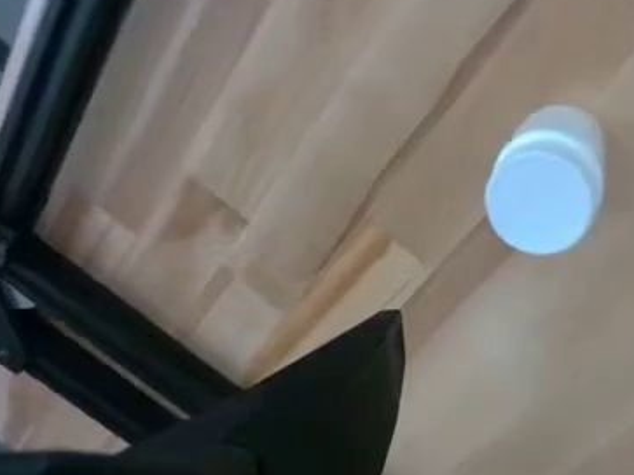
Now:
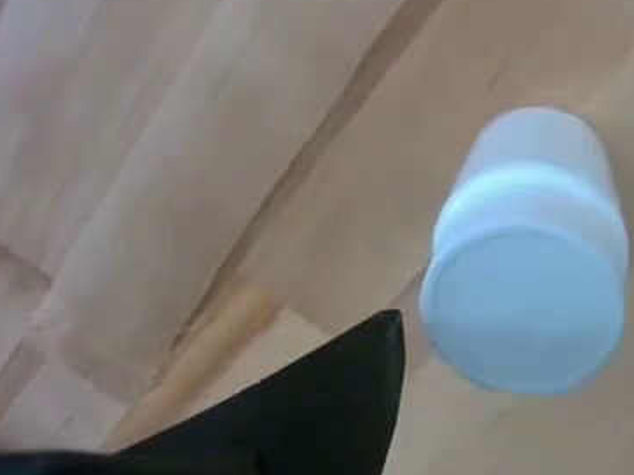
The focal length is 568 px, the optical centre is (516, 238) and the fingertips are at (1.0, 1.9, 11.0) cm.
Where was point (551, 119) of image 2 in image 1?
[569, 114]
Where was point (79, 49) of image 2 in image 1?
[282, 74]
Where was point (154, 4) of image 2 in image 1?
[330, 46]
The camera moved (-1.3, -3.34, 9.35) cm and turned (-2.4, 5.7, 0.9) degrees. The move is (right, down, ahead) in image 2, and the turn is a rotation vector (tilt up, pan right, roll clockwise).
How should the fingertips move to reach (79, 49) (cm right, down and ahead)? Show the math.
Match in image 1: (282, 74)
Lens distortion: small
Without the rotation = (282, 74) rotated by (2.4, -5.7, -0.9) degrees = (206, 44)
Parallax in x = 206 - 79 = 127 px
Pixels from centre = 206 - 516 = -310 px
Depth = (focal length · move right - pixels from centre · move ahead) / parallax = (568 · (-1.3) - (-310) · 9.35) / 127 = (-738.4 - (-2898.5)) / 127 = 2160.1 / 127 = 17.0 cm
Right of the camera ≈ -13.3 cm
Down from the camera ≈ -5.7 cm
Offset = (right, down, depth) - fingertips = (-13.3, -5.7, 17.0) - (1.0, 1.9, 11.0) = (-14.3, -7.6, 6.0) cm
Is that point where the fingertips would close? no
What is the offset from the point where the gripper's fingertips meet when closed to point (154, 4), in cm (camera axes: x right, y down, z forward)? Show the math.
Match in image 1: (330, 46)
Lens distortion: small
Without the rotation = (330, 46) rotated by (2.4, -5.7, -0.9) degrees = (258, 14)
Parallax in x = 258 - 154 = 104 px
Pixels from centre = 258 - 516 = -258 px
Depth = (focal length · move right - pixels from centre · move ahead) / parallax = (568 · (-1.3) - (-258) · 9.35) / 104 = (-738.4 - (-2412.3)) / 104 = 1673.9 / 104 = 16.1 cm
Right of the camera ≈ -10.4 cm
Down from the camera ≈ -6.7 cm
Offset = (right, down, depth) - fingertips = (-10.4, -6.7, 16.1) - (1.0, 1.9, 11.0) = (-11.4, -8.6, 5.1) cm
Is that point where the fingertips would close? no
